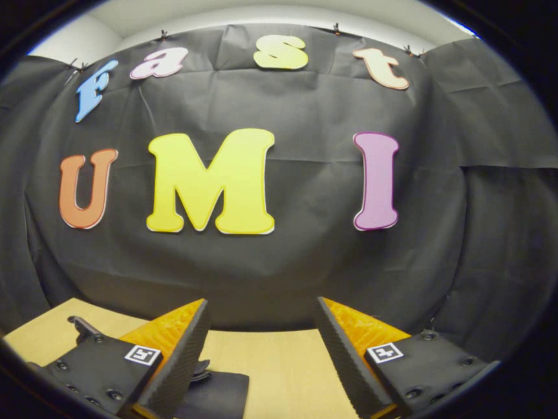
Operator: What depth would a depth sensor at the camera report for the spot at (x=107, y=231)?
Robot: 52 cm
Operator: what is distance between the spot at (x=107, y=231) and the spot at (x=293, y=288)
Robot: 67 cm
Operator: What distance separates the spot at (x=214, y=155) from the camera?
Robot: 55 cm
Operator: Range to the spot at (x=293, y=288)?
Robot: 60 cm
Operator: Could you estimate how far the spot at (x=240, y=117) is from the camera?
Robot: 56 cm
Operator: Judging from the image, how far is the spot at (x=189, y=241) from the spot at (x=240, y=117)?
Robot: 44 cm
